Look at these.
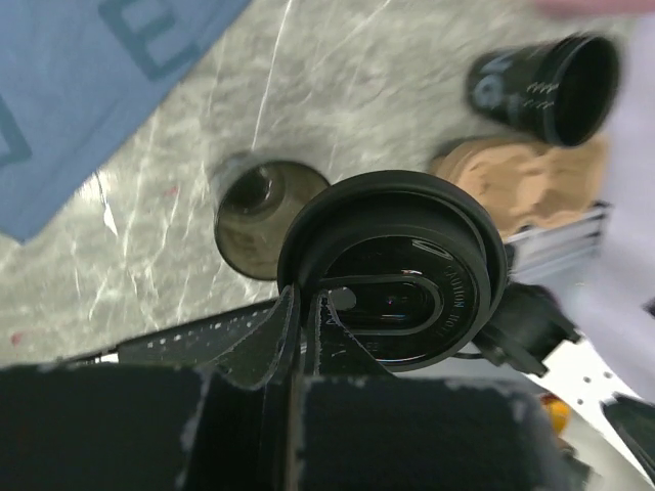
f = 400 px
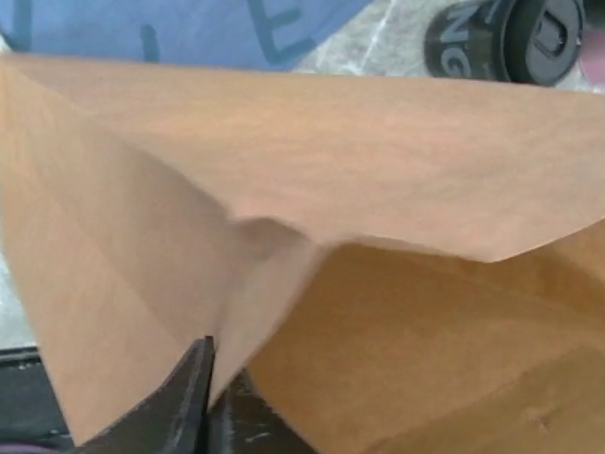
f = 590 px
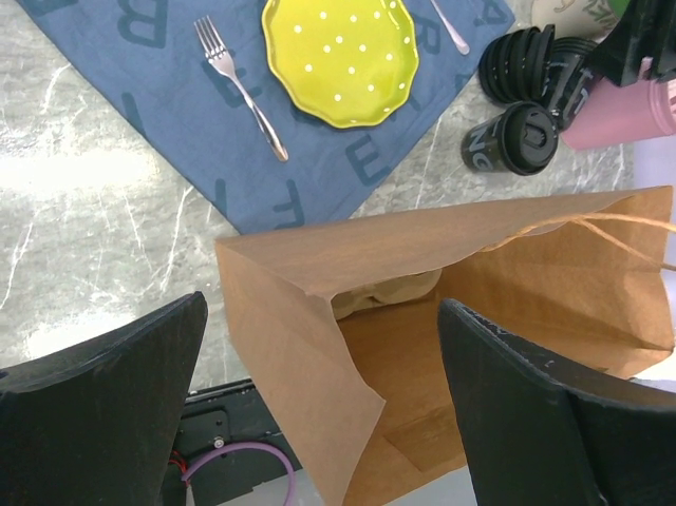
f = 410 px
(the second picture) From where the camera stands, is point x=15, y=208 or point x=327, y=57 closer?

Of point x=15, y=208 and point x=327, y=57, nearest the camera position is point x=15, y=208.

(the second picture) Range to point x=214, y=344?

Point x=214, y=344 is at a depth of 130mm.

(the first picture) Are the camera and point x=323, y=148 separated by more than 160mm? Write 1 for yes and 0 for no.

1

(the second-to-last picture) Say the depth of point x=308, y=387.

The distance between the lens and point x=308, y=387 is 267mm.

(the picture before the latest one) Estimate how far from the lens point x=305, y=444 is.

In camera coordinates, point x=305, y=444 has a depth of 79mm.

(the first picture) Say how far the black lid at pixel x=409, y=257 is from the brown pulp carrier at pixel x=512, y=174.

The estimated distance from the brown pulp carrier at pixel x=512, y=174 to the black lid at pixel x=409, y=257 is 324mm.

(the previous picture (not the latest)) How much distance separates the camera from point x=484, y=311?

Along the camera's viewing axis, point x=484, y=311 is 338mm out.

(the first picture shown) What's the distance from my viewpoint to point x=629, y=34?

The photo places point x=629, y=34 at a depth of 479mm.

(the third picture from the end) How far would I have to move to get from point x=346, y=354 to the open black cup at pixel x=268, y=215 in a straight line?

Straight-line distance, point x=346, y=354 to the open black cup at pixel x=268, y=215: 289mm.

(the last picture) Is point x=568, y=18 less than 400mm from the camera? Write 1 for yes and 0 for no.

0

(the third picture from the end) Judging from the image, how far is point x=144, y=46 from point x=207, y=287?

The real-world distance between point x=144, y=46 and point x=207, y=287 is approximately 205mm.

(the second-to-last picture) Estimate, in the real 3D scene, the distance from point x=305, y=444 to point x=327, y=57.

The direct distance between point x=305, y=444 and point x=327, y=57 works out to 442mm.

